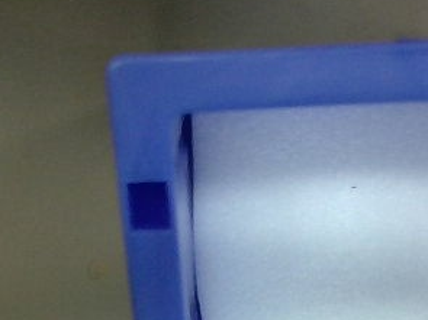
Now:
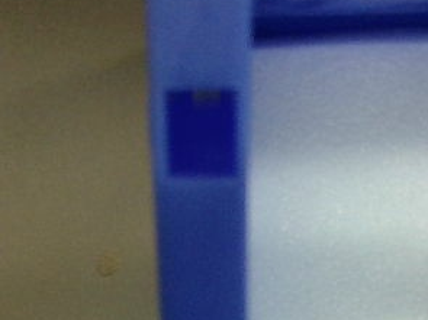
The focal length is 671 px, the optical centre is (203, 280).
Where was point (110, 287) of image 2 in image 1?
[98, 289]
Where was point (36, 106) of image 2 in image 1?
[35, 150]
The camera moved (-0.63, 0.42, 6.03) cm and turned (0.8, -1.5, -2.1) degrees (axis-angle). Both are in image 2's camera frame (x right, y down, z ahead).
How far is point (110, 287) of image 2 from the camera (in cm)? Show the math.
Match in image 1: (98, 289)
Lens distortion: small
Corrected for the turn = (98, 289) rotated by (-0.8, 1.5, 2.1) degrees = (115, 295)
Parallax in y = 295 − 287 = 8 px, too small to triangulate
Depth ≈ 22.6 cm
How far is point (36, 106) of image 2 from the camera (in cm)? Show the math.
Match in image 1: (35, 150)
Lens distortion: small
Corrected for the turn = (35, 150) rotated by (-0.8, 1.5, 2.1) degrees = (59, 155)
Parallax in y = 155 − 106 = 49 px
Pixels from centre = 155 − 280 = -125 px
Depth = (focal length × move down − pixels from centre × move ahead) / parallax = (671 × 0.42 − (-125) × 6.03) / 49 = (281.82 − (-753.75)) / 49 = 1035.57 / 49 = 21.1 cm
